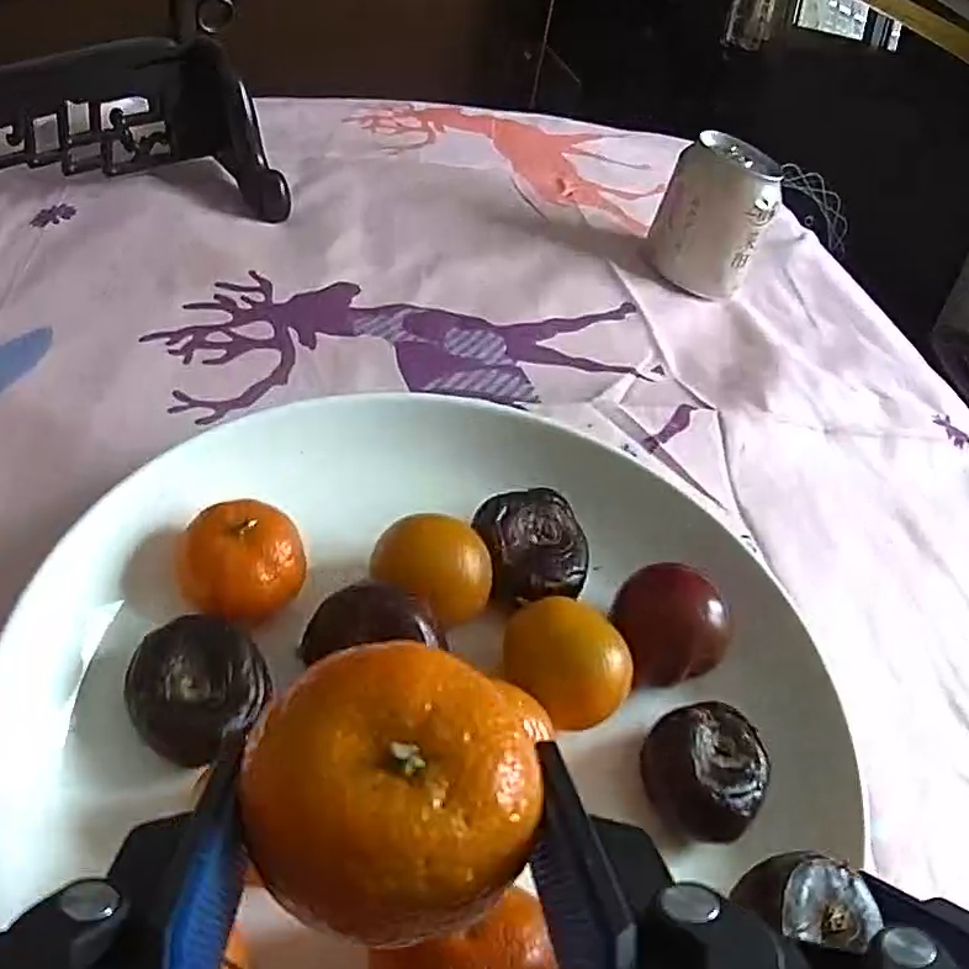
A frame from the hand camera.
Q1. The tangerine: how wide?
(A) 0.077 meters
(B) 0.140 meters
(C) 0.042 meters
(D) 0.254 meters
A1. C

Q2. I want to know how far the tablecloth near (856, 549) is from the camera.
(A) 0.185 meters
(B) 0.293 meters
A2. B

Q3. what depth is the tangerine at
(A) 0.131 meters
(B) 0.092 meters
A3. B

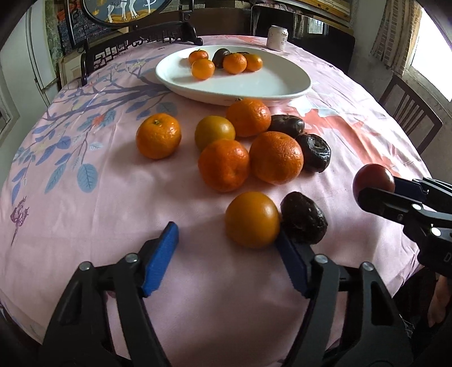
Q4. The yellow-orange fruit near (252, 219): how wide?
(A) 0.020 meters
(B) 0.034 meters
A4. B

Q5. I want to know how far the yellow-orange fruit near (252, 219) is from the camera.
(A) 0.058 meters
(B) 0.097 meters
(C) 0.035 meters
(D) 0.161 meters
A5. B

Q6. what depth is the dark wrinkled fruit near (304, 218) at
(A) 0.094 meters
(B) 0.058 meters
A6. A

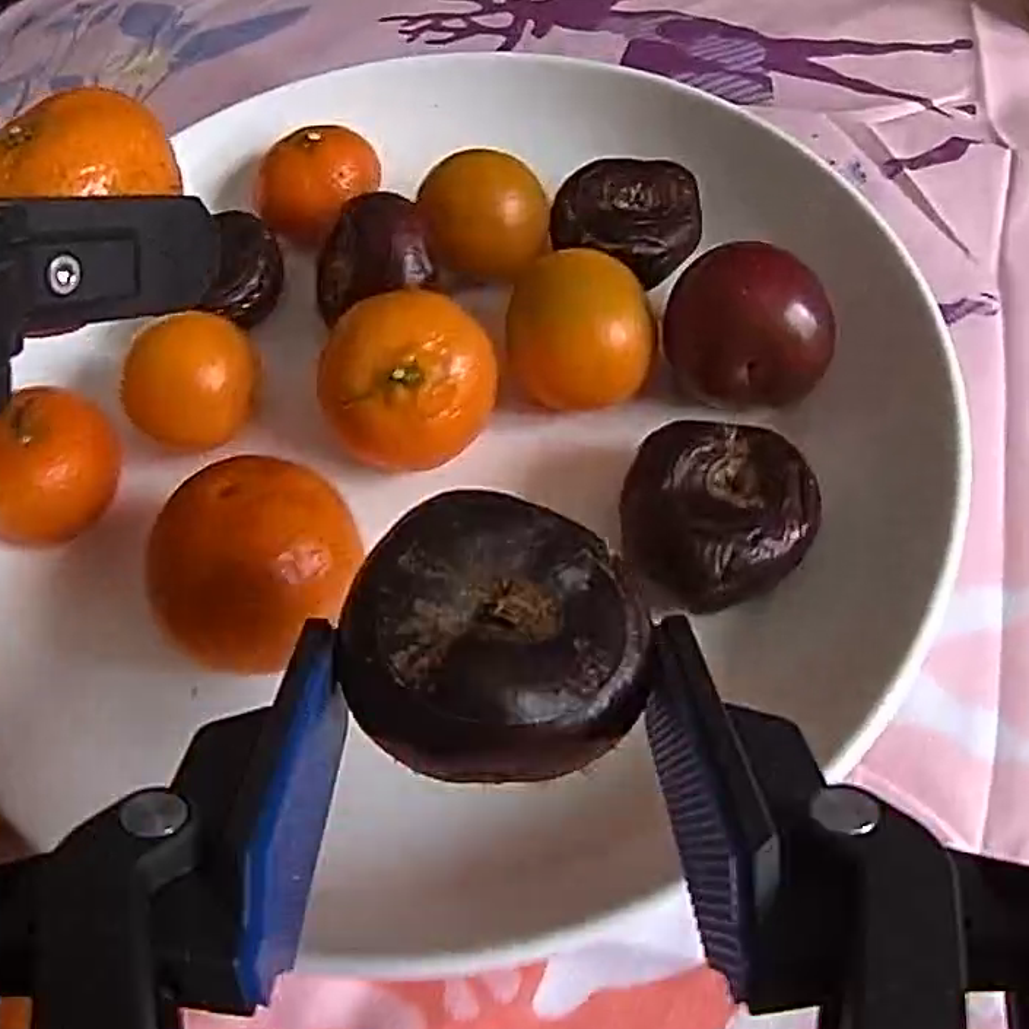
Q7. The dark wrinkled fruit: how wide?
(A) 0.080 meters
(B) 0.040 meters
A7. B

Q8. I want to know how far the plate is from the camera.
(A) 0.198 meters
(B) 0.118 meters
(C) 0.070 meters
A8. A

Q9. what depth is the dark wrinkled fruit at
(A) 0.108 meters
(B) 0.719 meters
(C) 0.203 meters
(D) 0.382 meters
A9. A

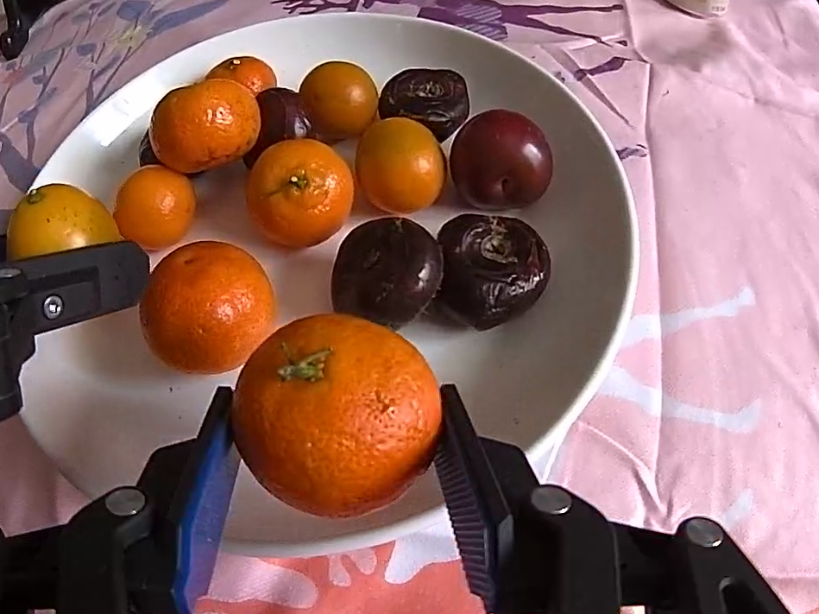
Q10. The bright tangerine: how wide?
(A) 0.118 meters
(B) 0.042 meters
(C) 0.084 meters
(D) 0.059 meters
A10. B

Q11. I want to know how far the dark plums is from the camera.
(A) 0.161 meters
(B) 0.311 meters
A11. A

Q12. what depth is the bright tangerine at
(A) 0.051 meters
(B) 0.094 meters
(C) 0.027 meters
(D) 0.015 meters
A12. B

